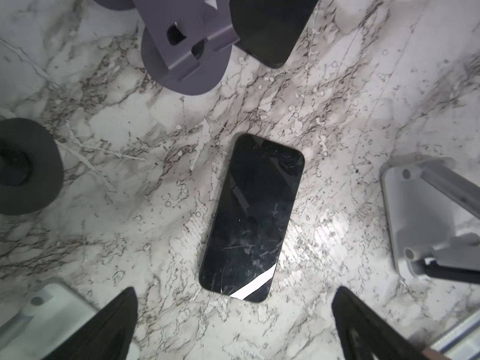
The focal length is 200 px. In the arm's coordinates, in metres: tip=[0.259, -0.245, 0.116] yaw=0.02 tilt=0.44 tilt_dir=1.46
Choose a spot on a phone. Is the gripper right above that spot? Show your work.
Phone: pixel (266, 165)
Going straight down, the gripper lands at: (224, 236)
Offset right in the image ≈ 0.041 m
Offset up in the image ≈ 0.065 m
Image right, in the arm's axes = (cos(yaw), sin(yaw)) = (cos(0.02), sin(0.02)) = (1.000, 0.020)
Image up, in the arm's axes = (-sin(yaw), cos(yaw)) = (-0.020, 1.000)
Move = offset right × image right + offset up × image up = 0.041 × (1.000, 0.020) + 0.065 × (-0.020, 1.000) = (0.040, 0.066) m
Target = tip + move = (0.259, -0.245) + (0.040, 0.066) = (0.299, -0.179) m
Distance to move = √(0.040² + 0.066²) = 0.077 m
Lined up (within 0.02 m)? 0.077 ≥ 0.02, so no
